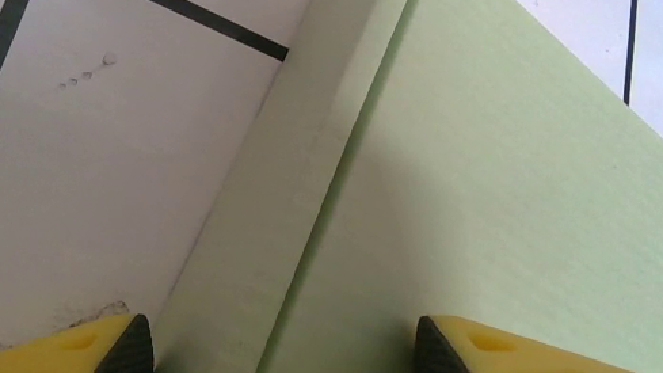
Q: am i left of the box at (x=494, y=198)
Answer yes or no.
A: yes
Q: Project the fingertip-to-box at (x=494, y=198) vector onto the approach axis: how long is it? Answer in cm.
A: Looks like 2.0 cm.
